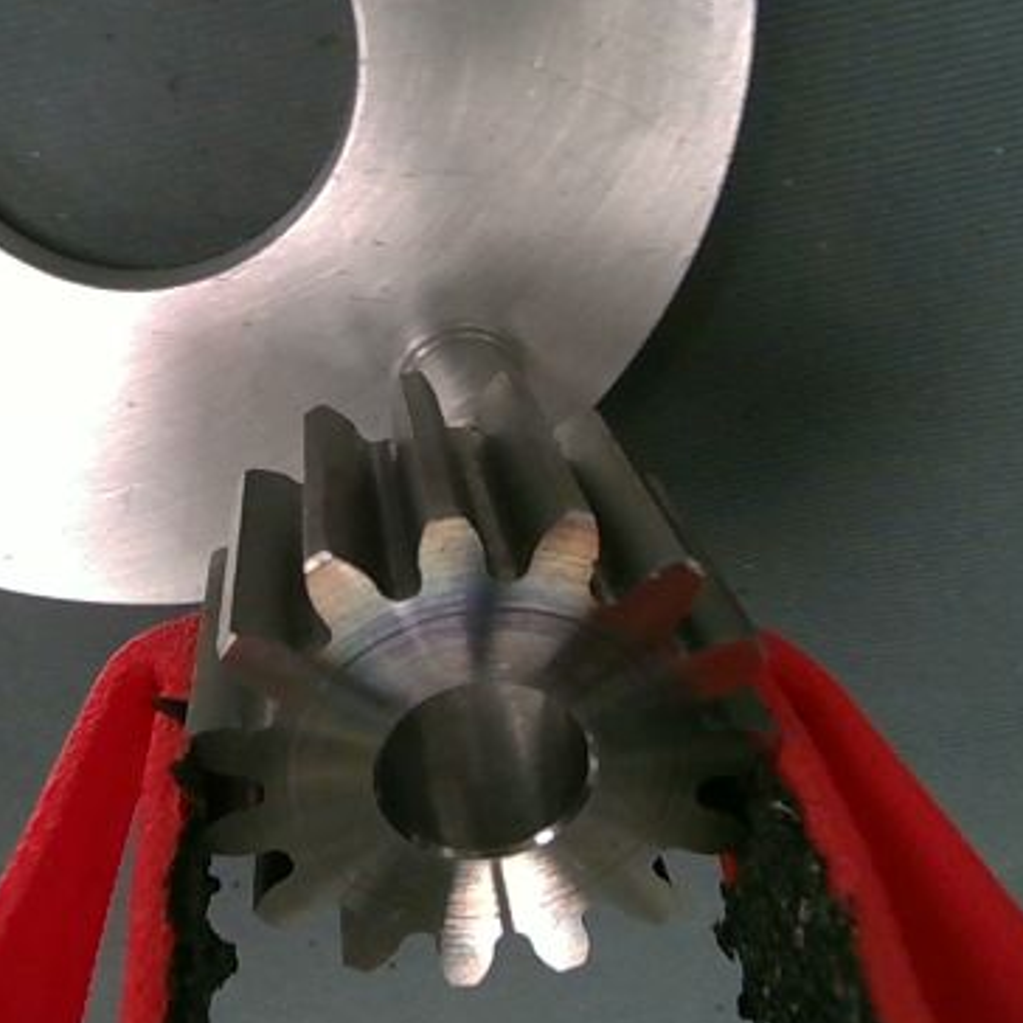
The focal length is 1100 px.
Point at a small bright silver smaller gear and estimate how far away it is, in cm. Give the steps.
Pixel: (473, 681)
Edge pixels: (234, 853), (673, 529)
Size in pixels = √((673 - 234)² + (853 - 529)²) = 546 px
Physical size ≈ 3.9 cm
Depth = focal length × physical size / size in pixels = 1100 × 3.9 / 546 = 7.9 cm
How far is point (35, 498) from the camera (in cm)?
13.5
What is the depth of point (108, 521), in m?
0.14
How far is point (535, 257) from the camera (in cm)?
12.8
